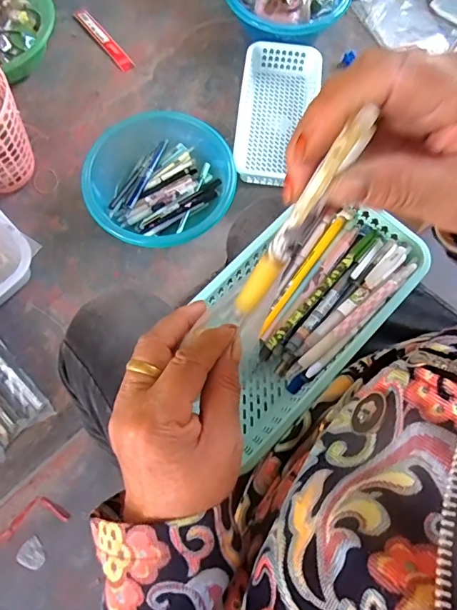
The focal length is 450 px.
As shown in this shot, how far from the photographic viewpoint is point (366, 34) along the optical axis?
865 millimetres

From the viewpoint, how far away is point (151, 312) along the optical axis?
437mm

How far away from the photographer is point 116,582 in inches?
9.02

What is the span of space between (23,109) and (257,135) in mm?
416

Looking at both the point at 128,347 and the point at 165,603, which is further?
the point at 128,347

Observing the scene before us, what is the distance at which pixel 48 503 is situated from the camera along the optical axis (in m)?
0.77

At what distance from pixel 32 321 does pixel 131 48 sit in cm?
54.8

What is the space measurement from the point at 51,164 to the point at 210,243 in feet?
1.01

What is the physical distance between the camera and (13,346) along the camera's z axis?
0.66 metres

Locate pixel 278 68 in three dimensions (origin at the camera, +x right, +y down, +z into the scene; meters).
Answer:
(0.092, -0.433, 0.819)

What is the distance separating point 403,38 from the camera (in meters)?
0.85

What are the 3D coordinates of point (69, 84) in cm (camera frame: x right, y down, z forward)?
(-28.8, -39.9, 81.1)

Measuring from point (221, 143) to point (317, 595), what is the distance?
647mm

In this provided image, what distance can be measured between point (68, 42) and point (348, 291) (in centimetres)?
77.8

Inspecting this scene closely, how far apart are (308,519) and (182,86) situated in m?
0.80

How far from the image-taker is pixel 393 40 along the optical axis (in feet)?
2.81

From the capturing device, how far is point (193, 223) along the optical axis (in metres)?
0.71

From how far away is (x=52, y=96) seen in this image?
31.71 inches

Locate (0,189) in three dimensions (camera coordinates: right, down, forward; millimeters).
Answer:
(-366, -185, 718)

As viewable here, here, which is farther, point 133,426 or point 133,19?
point 133,19

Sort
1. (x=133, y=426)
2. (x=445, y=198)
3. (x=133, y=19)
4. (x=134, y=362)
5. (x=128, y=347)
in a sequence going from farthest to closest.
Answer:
(x=133, y=19) → (x=128, y=347) → (x=134, y=362) → (x=133, y=426) → (x=445, y=198)

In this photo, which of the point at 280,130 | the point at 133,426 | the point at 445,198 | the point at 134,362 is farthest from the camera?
the point at 280,130
